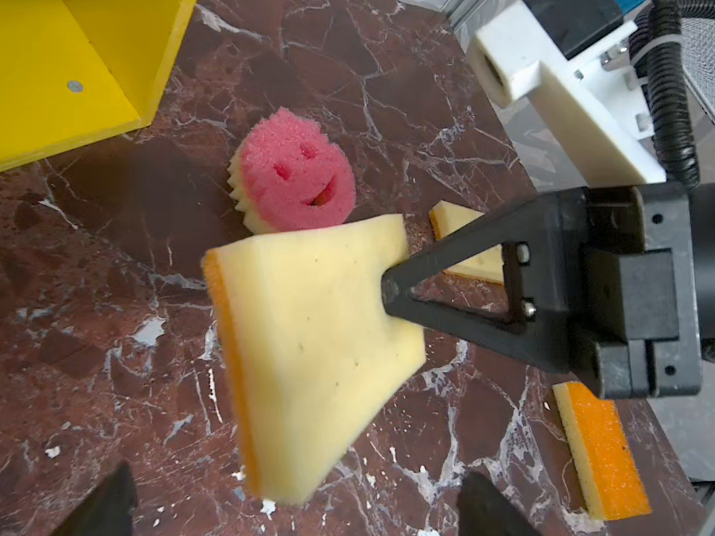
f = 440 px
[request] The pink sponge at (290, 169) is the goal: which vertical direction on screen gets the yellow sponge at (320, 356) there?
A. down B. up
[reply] B
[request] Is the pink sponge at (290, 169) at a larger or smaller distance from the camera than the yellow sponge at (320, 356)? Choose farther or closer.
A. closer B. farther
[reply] B
